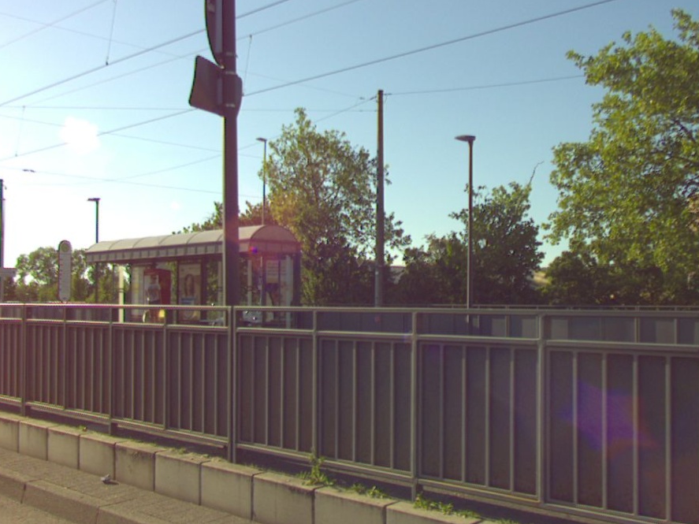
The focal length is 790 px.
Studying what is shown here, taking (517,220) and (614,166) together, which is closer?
(614,166)

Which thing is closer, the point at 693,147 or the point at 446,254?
the point at 693,147

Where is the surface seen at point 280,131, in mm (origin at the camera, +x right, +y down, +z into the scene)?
(-3588, -6606, 41168)

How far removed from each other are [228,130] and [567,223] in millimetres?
25968

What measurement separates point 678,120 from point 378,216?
49.4 feet

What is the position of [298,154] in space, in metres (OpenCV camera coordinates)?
(-2.89, -5.78, 44.05)

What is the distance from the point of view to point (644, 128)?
89.1 feet

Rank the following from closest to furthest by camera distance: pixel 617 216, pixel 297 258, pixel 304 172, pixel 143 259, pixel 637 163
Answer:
pixel 297 258 → pixel 143 259 → pixel 617 216 → pixel 637 163 → pixel 304 172

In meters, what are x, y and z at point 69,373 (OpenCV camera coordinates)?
(-2.24, 0.87, 6.21)

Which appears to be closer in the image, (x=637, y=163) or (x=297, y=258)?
(x=297, y=258)

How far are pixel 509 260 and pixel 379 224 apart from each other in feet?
21.8

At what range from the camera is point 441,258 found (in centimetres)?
3771

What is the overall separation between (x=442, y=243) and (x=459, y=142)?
28.1 m

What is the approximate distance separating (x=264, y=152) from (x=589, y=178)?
68.1 feet

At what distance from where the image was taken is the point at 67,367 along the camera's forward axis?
6.26m

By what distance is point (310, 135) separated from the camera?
41862mm

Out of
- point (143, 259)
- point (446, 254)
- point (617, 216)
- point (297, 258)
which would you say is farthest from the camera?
point (446, 254)

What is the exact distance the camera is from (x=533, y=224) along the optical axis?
115ft

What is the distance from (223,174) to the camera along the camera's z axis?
206 inches

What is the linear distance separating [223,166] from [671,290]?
1356 inches

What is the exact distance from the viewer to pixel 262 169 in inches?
1630

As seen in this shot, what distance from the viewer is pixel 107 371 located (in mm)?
5782

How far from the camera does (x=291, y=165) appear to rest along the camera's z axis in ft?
135
